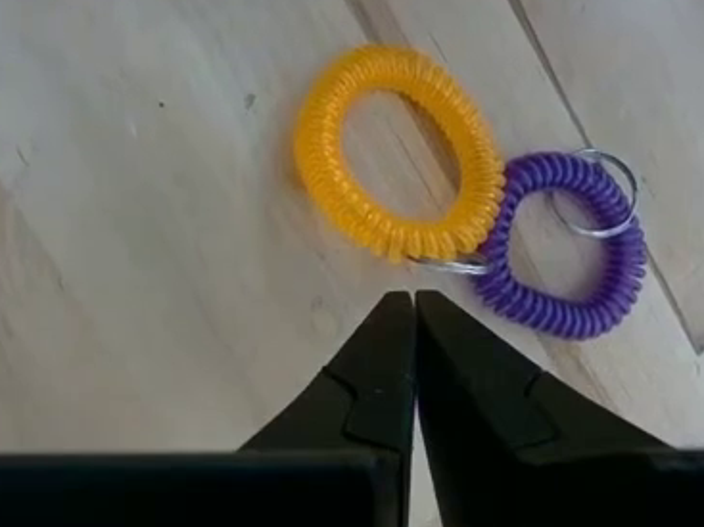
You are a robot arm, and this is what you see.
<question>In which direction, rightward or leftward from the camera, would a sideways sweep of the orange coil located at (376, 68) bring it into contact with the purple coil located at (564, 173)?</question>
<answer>rightward</answer>
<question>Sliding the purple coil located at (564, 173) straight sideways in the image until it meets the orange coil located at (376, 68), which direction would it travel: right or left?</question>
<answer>left</answer>
